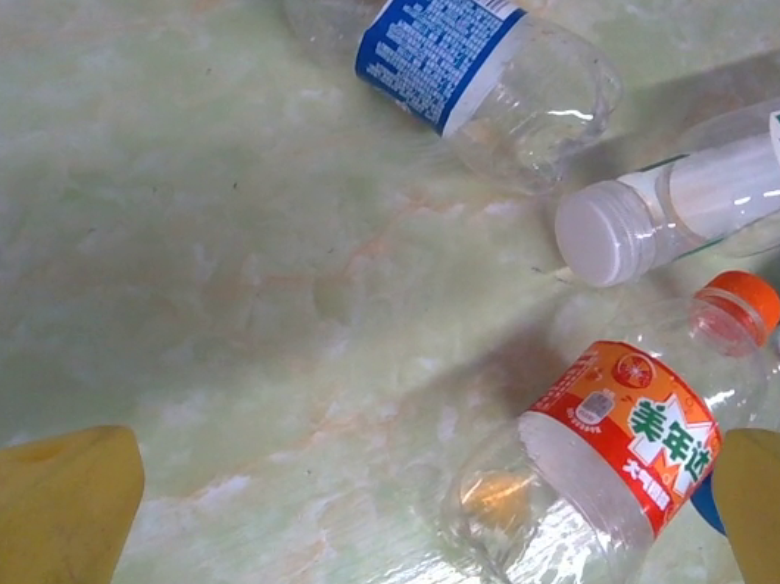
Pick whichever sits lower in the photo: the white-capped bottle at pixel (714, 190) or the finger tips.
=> the finger tips
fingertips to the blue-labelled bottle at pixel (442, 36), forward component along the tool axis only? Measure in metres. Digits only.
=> 0.135
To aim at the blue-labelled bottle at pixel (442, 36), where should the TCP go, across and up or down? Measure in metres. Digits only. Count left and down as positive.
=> [-0.004, -0.038]
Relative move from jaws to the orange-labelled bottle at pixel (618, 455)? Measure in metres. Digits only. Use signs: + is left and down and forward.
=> [-0.060, +0.074, +0.057]
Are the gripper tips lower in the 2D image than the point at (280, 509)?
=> no
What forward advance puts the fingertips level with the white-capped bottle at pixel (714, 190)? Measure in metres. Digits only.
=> 0.146
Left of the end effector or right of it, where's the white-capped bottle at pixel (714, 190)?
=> right
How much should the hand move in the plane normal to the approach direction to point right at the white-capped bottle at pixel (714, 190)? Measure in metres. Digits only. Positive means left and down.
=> [-0.115, +0.023]
